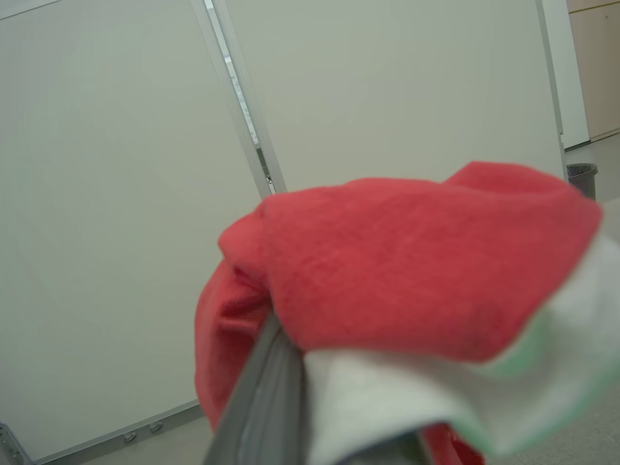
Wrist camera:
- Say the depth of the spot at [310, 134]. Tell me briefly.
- The depth is 93 cm.
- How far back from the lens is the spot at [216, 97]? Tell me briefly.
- The depth is 87 cm.
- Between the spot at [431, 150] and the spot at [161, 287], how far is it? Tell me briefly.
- Around 93 cm, point to point.
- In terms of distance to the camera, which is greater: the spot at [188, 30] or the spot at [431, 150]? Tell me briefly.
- The spot at [431, 150], by depth.
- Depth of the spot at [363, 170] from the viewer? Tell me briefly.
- 98 cm, roughly.
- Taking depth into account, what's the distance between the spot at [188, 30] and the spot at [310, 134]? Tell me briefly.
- I'd say 43 cm.
